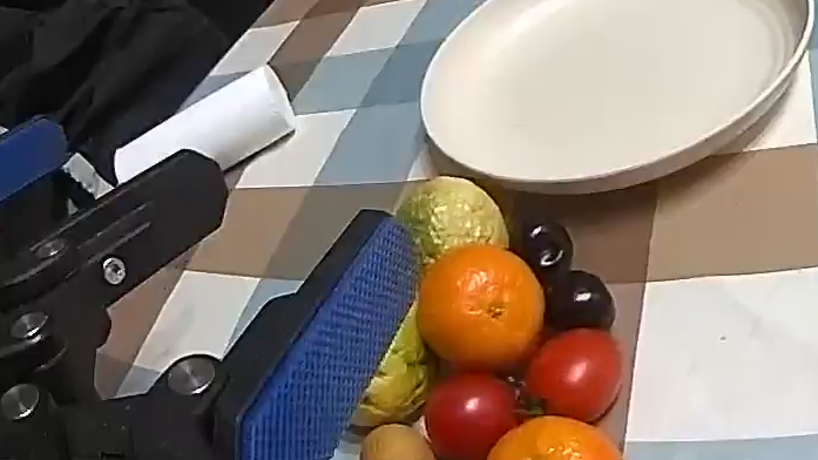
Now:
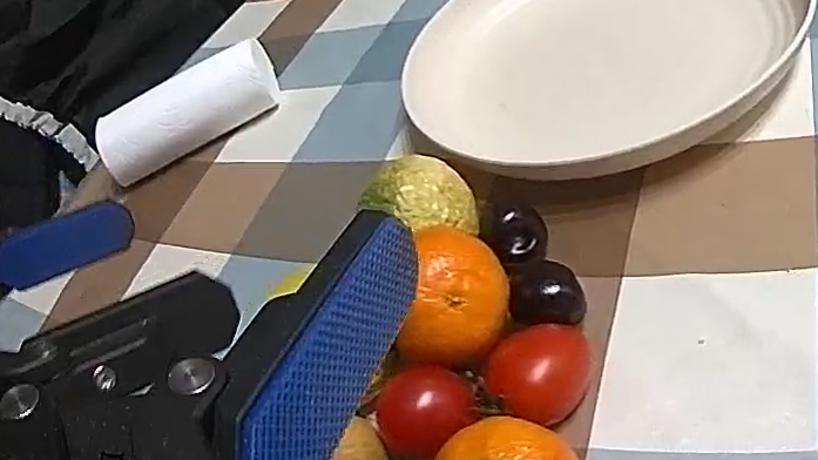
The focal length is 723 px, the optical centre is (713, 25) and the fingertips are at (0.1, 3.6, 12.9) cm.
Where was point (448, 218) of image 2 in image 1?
[481, 235]
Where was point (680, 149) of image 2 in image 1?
[692, 161]
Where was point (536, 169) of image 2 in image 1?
[558, 185]
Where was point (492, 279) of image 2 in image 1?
[528, 290]
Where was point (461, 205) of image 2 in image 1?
[492, 223]
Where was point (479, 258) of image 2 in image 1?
[515, 271]
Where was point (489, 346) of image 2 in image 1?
[529, 352]
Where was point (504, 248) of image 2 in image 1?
[534, 260]
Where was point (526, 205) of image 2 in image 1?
[551, 219]
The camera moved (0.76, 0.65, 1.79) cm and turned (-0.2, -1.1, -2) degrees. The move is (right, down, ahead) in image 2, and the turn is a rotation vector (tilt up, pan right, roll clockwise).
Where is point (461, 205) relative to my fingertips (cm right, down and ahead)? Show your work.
In image 1: (492, 223)
Lens distortion: large, but it has little effect on this depth
Without the rotation = (492, 223) rotated by (0.2, 1.1, 2) degrees = (501, 212)
Parallax in x = 501 - 461 = 40 px
Pixels from centre = 501 - 713 = -212 px
Depth = (focal length * move right - pixels from centre * move ahead) / parallax = (723 * 0.76 - (-212) * 1.79) / 40 = (549.48 - (-379.48)) / 40 = 928.96 / 40 = 23.2 cm
Right of the camera ~ -8.6 cm
Down from the camera ~ 6.2 cm
Offset = (right, down, depth) - fingertips = (-8.6, 6.2, 23.2) - (0.1, 3.6, 12.9) = (-8.7, 2.6, 10.3) cm
Between the fingers? no
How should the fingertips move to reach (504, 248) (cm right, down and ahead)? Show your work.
In image 1: (534, 260)
Lens distortion: large, but it has little effect on this depth
Without the rotation = (534, 260) rotated by (0.2, 1.1, 2) degrees = (541, 250)
Parallax in x = 541 - 504 = 37 px
Pixels from centre = 541 - 713 = -172 px
Depth = (focal length * move right - pixels from centre * move ahead) / parallax = (723 * 0.76 - (-172) * 1.79) / 37 = (549.48 - (-307.88)) / 37 = 857.36 / 37 = 23.2 cm
Right of the camera ~ -7.2 cm
Down from the camera ~ 7.6 cm
Offset = (right, down, depth) - fingertips = (-7.2, 7.6, 23.2) - (0.1, 3.6, 12.9) = (-7.3, 4.0, 10.3) cm
Between the fingers? no
